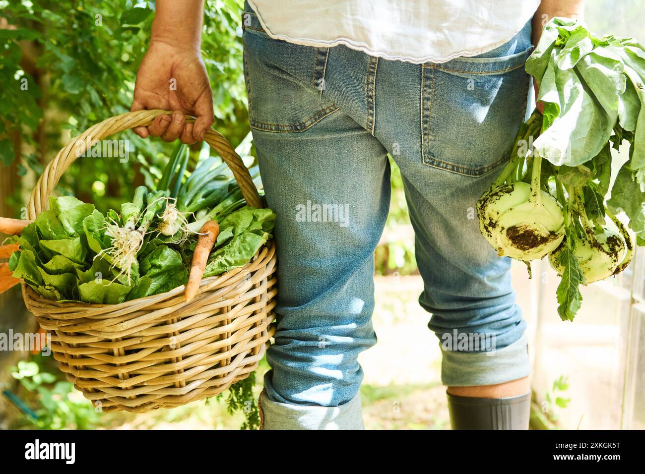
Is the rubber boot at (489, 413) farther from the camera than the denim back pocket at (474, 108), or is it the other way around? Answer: the rubber boot
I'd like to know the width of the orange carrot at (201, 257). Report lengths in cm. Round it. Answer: 2 cm
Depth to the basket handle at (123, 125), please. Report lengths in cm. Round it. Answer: 120 cm
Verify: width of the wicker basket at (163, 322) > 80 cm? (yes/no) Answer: no
